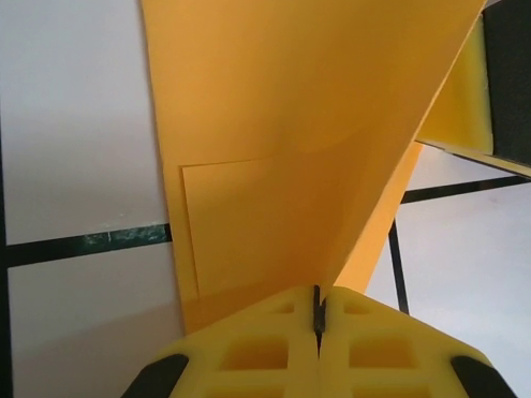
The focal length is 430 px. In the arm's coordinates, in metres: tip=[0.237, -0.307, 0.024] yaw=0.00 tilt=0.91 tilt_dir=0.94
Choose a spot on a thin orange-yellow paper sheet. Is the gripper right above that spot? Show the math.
Thin orange-yellow paper sheet: at (309, 17)
Spot straight below the gripper: (279, 301)
Error right in the image ≈ 0.007 m
Error up in the image ≈ 0.081 m
Image right, in the arm's axes = (cos(yaw), sin(yaw)) = (cos(0.00), sin(0.00)) = (1.000, 0.000)
Image up, in the arm's axes = (-sin(yaw), cos(yaw)) = (0.000, 1.000)
Move = error right × image right + error up × image up = 0.007 × (1.000, 0.000) + 0.081 × (0.000, 1.000) = (0.007, 0.081) m
New position = tip + move = (0.237, -0.307) + (0.007, 0.081) = (0.244, -0.226) m
Length of the move = √(0.007² + 0.081²) = 0.081 m
Lined up (within 0.02 m)? 0.081 ≥ 0.02, so no
